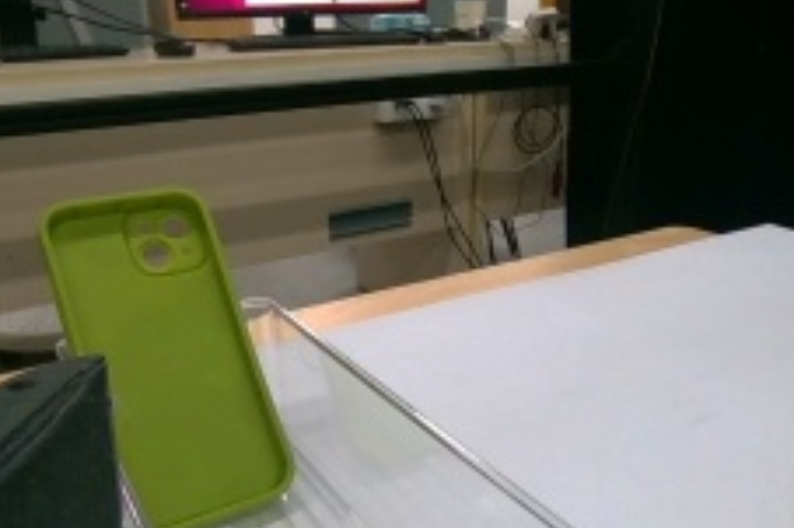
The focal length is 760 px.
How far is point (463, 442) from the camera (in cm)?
38.2
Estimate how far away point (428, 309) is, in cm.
54.3
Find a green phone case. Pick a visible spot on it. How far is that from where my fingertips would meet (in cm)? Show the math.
Where the fingertips would meet: at (447, 388), depth: about 11.4 cm
Green phone case: at (141, 281), depth: about 34.2 cm
Forward = object depth - fingertip depth = 34.2 - 11.4 = 22.8 cm
Right of the fingertips: about -11.9 cm
Down from the fingertips: about -3.3 cm
Distance = sqrt(forward^2 + right^2 + down^2) = sqrt(22.8^2 + (-11.9)^2 + (-3.3)^2) = 25.9 cm
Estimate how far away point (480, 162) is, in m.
1.81
